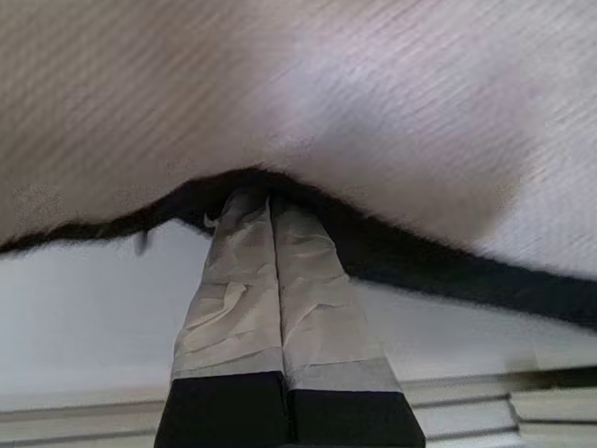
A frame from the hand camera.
Q1. Quick one: depth of the spot at pixel (565, 431)?
A1. About 27.4 inches.

Q2. Between the spot at pixel (539, 428) and the spot at pixel (572, 373), what's the distance?
A2. About 3.4 inches.

Q3. What depth would a depth sensor at the camera report for the spot at pixel (484, 412)?
A3. About 29.4 inches.

Q4. Which is closest to the camera between the spot at pixel (539, 428) and the spot at pixel (37, 442)?
A4. The spot at pixel (37, 442).

Q5. What's the z-distance of the spot at pixel (530, 369) from the camera?
A5. About 30.4 inches.

